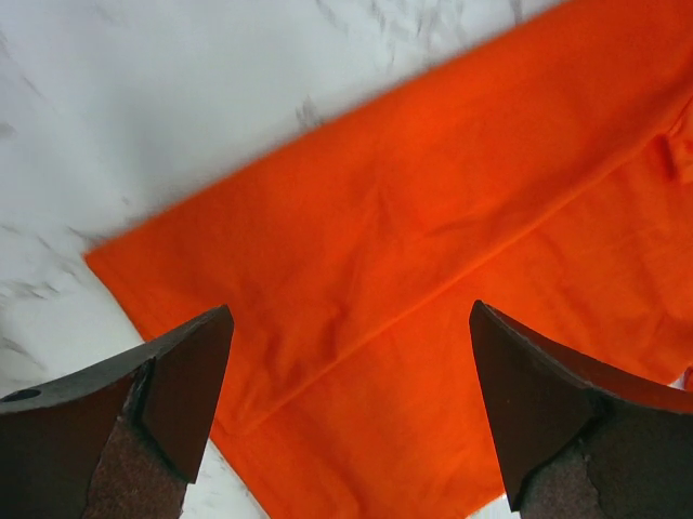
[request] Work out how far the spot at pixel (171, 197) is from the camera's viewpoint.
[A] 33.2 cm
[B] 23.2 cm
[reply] [B]
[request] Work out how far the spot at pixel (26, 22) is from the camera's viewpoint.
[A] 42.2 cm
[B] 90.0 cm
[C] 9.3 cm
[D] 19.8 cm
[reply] [D]
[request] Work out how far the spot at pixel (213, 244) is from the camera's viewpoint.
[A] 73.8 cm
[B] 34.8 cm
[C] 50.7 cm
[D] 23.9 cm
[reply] [D]
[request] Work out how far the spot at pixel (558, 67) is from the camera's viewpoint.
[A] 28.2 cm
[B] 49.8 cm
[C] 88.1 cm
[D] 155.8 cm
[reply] [A]
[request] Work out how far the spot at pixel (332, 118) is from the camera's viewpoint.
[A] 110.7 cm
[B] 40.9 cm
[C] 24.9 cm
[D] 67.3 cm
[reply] [C]
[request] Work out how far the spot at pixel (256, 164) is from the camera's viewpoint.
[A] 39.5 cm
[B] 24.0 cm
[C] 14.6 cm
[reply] [B]
